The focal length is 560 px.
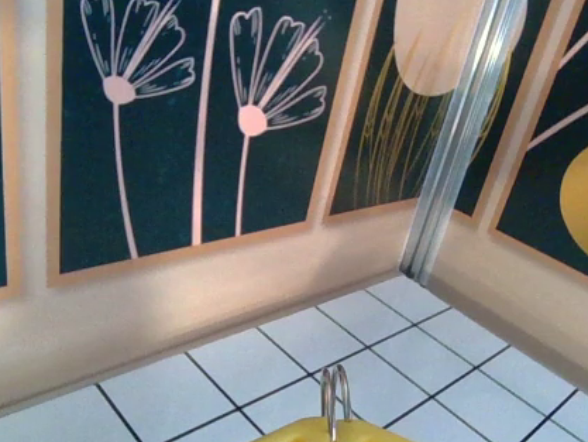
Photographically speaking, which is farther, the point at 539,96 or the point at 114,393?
the point at 539,96

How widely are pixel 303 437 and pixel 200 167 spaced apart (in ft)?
1.615

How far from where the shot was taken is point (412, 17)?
67.7 cm

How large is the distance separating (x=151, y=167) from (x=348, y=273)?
1.310 ft

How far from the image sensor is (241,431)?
0.523 m

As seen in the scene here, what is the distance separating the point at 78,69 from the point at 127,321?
259 millimetres

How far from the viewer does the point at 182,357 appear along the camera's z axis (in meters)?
0.600

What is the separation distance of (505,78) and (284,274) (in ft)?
1.386

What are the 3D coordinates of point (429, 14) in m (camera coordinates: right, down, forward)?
(0.169, -0.256, 0.698)

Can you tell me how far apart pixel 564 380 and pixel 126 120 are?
2.012 ft

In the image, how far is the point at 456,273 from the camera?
89.2 cm

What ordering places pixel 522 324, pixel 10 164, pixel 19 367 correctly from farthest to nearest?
pixel 522 324
pixel 19 367
pixel 10 164

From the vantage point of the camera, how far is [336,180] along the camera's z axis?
2.341ft

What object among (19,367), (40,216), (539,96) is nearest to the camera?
(40,216)

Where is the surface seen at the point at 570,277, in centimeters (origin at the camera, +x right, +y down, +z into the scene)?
(38.9, 7.9, 76.1)

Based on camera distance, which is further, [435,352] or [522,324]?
[522,324]

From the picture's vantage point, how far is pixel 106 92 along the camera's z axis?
0.460 meters

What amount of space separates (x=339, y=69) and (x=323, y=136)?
78 mm

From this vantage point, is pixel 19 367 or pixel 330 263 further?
pixel 330 263

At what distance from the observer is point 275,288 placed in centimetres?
72.5

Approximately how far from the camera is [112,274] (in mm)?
540

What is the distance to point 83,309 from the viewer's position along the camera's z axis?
53.6 centimetres

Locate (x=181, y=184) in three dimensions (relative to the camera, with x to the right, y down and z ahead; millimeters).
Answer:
(-109, -35, 552)
